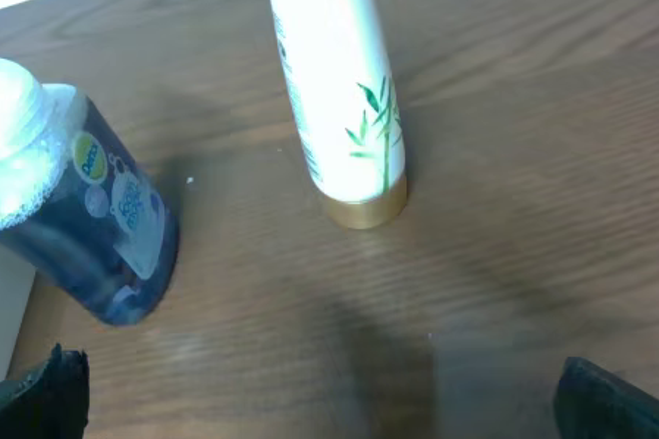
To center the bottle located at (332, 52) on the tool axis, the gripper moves 0.2 inches right and 2.2 inches up.
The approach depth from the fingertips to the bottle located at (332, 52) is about 4.3 inches.
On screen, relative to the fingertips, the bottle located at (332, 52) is higher.
